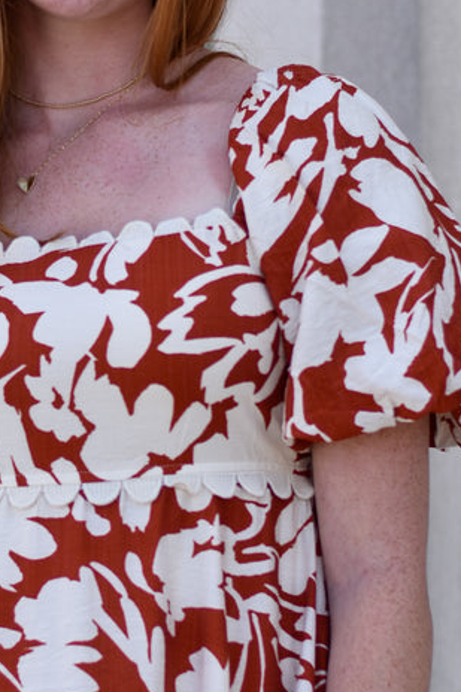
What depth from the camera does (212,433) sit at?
1.71 m

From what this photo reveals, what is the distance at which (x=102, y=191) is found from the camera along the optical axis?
1.81 m

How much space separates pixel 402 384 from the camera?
1.61 m

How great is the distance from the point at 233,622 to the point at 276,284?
0.97 feet

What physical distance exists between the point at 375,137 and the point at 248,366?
0.23 meters

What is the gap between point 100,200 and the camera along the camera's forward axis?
1.80 m

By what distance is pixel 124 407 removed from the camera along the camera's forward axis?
5.58 ft

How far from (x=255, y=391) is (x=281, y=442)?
0.06m

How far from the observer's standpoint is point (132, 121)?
73.5 inches

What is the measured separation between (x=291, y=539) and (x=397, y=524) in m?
0.12

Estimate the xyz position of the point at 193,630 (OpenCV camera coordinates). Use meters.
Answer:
(-0.03, 0.25, 1.70)

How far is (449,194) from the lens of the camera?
2.90m

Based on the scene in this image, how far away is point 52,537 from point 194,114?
0.42 m

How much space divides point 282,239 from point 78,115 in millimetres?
337

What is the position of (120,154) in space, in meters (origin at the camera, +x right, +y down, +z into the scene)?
(-0.10, -0.18, 1.84)

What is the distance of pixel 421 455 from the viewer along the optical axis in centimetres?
167

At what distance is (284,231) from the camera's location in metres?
1.68

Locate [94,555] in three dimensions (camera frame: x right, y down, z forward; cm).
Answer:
(-12, 18, 171)
